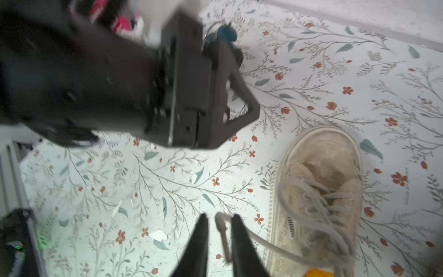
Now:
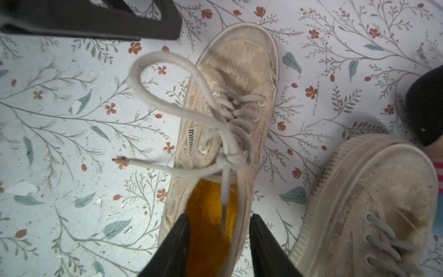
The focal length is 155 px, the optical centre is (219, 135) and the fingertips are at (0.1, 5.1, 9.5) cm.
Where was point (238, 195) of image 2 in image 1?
out of view
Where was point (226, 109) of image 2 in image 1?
[321, 205]
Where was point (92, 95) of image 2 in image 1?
[204, 171]
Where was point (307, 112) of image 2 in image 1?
[398, 200]
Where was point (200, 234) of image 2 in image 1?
out of view
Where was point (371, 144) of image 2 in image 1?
out of view
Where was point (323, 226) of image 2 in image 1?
out of view
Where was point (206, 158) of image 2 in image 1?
[312, 249]
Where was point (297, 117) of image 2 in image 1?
[387, 204]
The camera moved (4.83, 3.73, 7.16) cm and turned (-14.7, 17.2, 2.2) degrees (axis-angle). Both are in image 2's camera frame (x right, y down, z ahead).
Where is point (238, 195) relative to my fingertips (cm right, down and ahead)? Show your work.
In image 1: out of view, so can't triangulate
Depth by eye ≈ 10.2 cm
Right of the camera ≈ 1.2 cm
Down from the camera ≈ 3.7 cm
From the fingertips = (right, down, depth) - fingertips = (1.2, 3.7, 10.2) - (0.1, 5.1, 9.5) = (1.1, -1.4, 0.7) cm
If I closed now, would that point be between the fingertips? maybe
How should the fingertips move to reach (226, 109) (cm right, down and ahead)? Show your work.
In image 1: (321, 205)
Lens distortion: small, but non-square pixels can throw off triangulation
Depth by eye ≈ 12.9 cm
Right of the camera ≈ 0.6 cm
Down from the camera ≈ -2.0 cm
From the fingertips = (right, down, depth) - fingertips = (0.6, -2.0, 12.9) - (0.1, 5.1, 9.5) = (0.5, -7.1, 3.4) cm
If I closed now, would that point be between the fingertips? no
